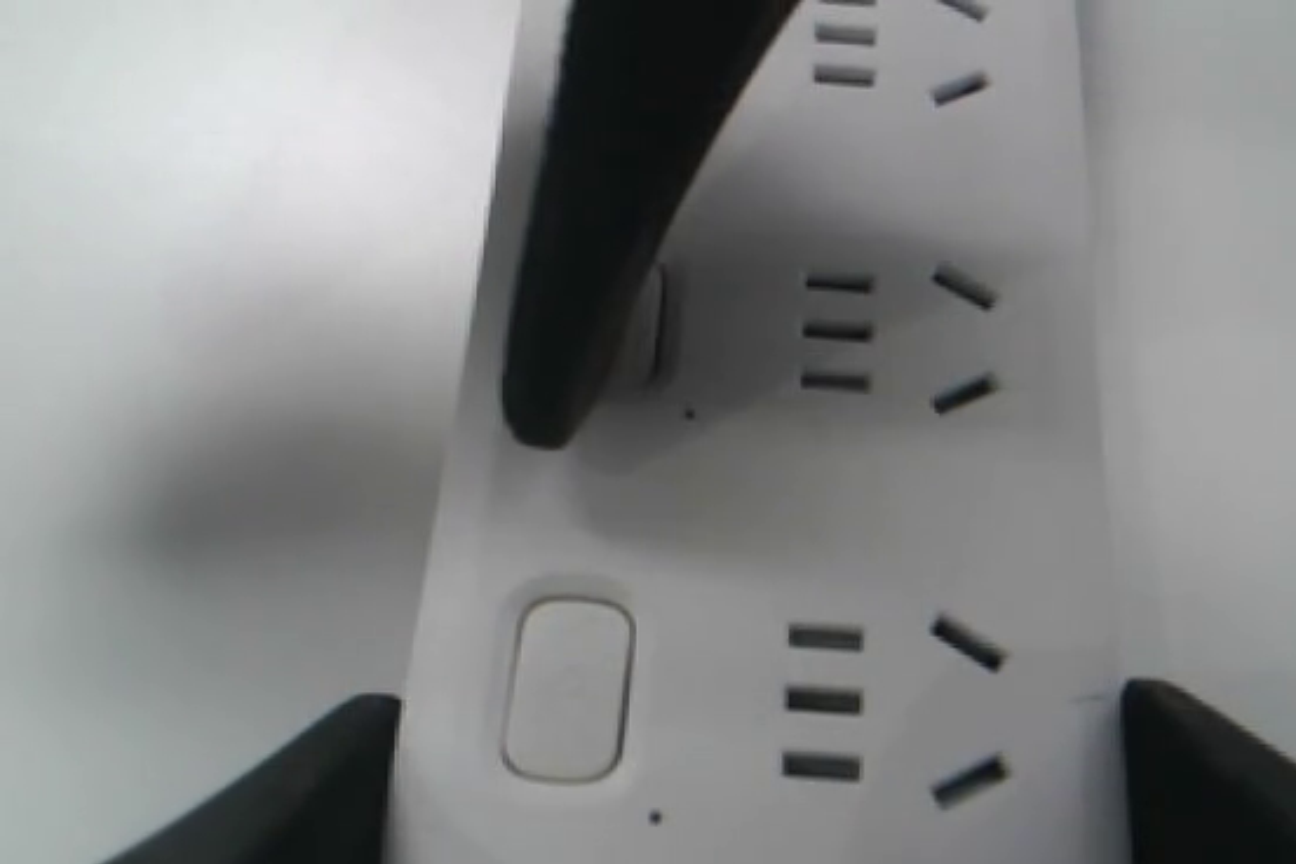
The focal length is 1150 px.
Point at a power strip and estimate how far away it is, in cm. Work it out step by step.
Pixel: (752, 494)
Edges: (433, 538), (1109, 538)
Size in the image = 1109 - 433 = 676 px
Actual size: about 6.9 cm
Distance from the camera = focal length * actual size / size in the image = 1150 * 6.9 / 676 = 11.7 cm
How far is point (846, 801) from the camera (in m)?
0.108
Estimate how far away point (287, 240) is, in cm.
16.3
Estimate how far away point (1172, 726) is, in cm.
10.5
